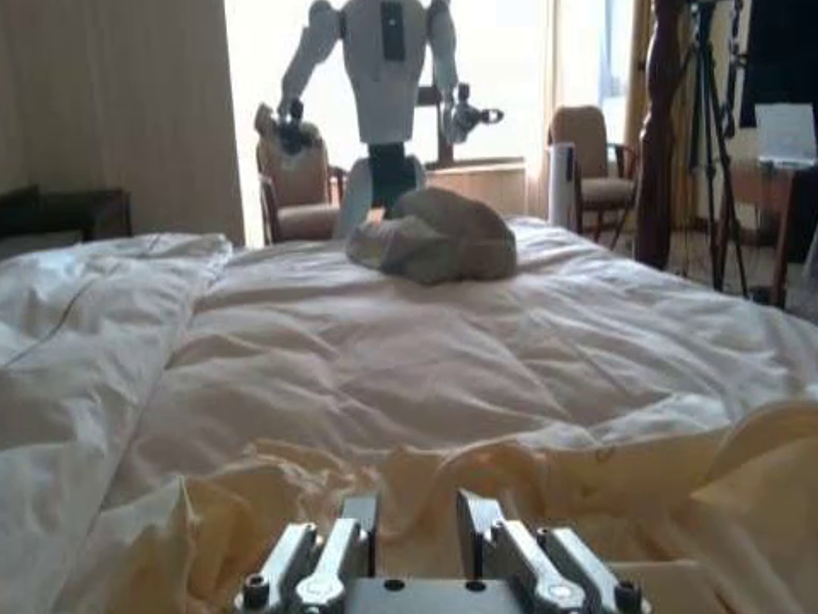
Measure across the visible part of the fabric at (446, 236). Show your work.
True size ≈ 45.4 cm
Edges: (351, 236), (513, 236)
Size in the image = 513 - 351 = 162 px
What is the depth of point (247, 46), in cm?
387.4
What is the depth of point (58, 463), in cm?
57.7
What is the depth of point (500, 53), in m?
4.788
